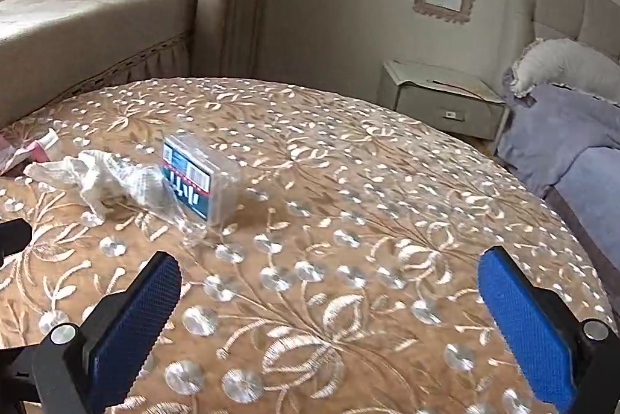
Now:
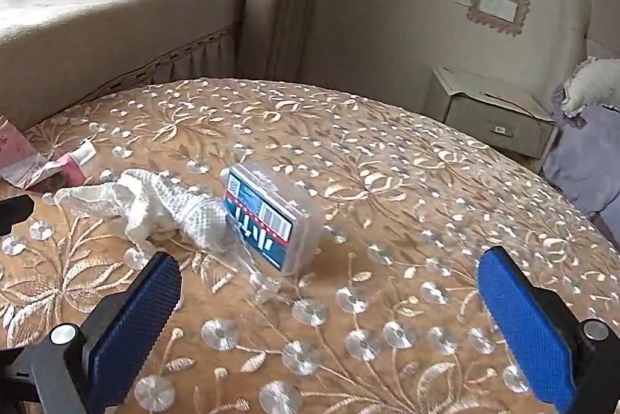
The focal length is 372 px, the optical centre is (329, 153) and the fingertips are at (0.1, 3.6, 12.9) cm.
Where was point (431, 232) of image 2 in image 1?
[349, 191]
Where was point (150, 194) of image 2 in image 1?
[102, 166]
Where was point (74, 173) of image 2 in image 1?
[40, 156]
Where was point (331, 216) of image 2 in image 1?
[256, 181]
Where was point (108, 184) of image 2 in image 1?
[68, 160]
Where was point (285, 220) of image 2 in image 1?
[204, 174]
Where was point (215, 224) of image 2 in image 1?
[154, 187]
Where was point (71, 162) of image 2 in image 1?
[37, 147]
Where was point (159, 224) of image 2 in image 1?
[108, 190]
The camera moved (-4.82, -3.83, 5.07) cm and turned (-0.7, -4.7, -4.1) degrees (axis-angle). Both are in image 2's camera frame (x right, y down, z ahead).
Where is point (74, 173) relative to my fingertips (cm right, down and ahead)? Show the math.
Same point in image 1: (40, 156)
Lens distortion: too large to triangulate
Depth by eye ≈ 27.2 cm
Right of the camera ≈ -22.6 cm
Down from the camera ≈ 1.8 cm
From the fingertips = (right, down, depth) − fingertips = (-22.6, 1.8, 27.2) − (0.1, 3.6, 12.9) = (-22.7, -1.8, 14.3) cm
Would closing now pinch that exact spot? no
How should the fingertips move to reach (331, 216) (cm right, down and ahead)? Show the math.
Same point in image 1: (256, 181)
Lens distortion: small
Corrected for the turn = (256, 181) rotated by (0.7, 4.7, 4.1) degrees = (286, 172)
Shift in x = 286 − 331 = -45 px
Pixels from centre = 286 − 329 = -43 px
Depth = (focal length × move right − pixels from centre × move ahead) / shift = (372 × (-4.82) − (-43) × 5.07) / (-45) = (-1793.04 − (-218.01)) / (-45) = -1575.03 / (-45) = 35.0 cm
Right of the camera = (x − centre x) × depth / focal length = (331 − 329) × 35.0 / 372 = 0.2 cm
Down from the camera = (y − centre y) × depth / focal length = (216 − 153) × 35.0 / 372 = 5.9 cm
From the fingertips = (right, down, depth) − fingertips = (0.2, 5.9, 35.0) − (0.1, 3.6, 12.9) = (0.1, 2.3, 22.1) cm
Would closing now pinch that exact spot? no
